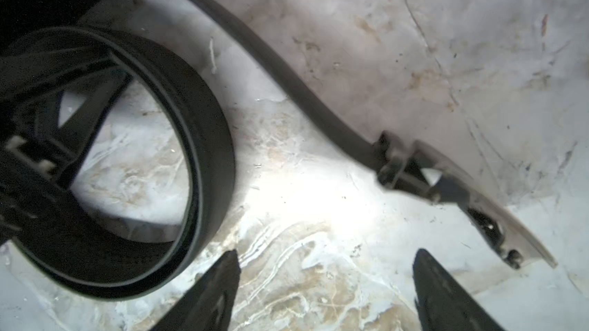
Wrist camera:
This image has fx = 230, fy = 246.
In the gripper's forward direction, the gap from the tips to the looped black leather belt located at (56, 54) measures 1.7 in.
The side offset from the fingertips to the looped black leather belt located at (56, 54) works out to 4.7 in left.
